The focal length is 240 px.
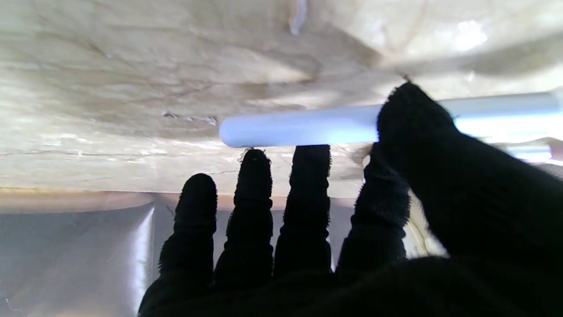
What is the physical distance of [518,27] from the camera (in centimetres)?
7.8

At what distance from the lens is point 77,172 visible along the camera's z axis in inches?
10.43

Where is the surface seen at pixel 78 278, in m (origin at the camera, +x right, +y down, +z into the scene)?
(-0.301, 0.179, 0.350)

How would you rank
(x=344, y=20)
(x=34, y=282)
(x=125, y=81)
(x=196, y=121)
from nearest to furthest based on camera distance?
1. (x=344, y=20)
2. (x=125, y=81)
3. (x=196, y=121)
4. (x=34, y=282)

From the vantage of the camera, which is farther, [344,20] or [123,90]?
[123,90]

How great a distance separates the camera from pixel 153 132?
0.156 metres

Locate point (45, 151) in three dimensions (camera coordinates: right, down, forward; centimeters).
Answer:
(-18.5, -0.5, 18.6)

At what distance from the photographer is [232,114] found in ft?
0.437

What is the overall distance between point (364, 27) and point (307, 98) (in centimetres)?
4.7

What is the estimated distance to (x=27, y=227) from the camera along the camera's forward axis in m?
0.346

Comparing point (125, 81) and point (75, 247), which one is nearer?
point (125, 81)

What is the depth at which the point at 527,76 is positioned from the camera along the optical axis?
0.105 m

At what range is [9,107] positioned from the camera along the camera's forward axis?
11.9 centimetres

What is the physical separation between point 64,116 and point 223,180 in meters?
0.207

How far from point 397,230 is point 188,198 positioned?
105 mm

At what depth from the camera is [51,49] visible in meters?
0.081

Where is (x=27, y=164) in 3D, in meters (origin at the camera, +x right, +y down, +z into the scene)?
(-0.239, 0.006, 0.222)

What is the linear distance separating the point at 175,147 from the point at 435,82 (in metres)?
0.172

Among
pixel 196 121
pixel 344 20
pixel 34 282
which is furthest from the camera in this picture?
pixel 34 282

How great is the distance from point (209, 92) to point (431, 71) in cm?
9.7

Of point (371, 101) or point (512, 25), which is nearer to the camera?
point (512, 25)

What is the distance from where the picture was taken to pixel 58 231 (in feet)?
1.182

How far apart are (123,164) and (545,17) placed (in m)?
0.293
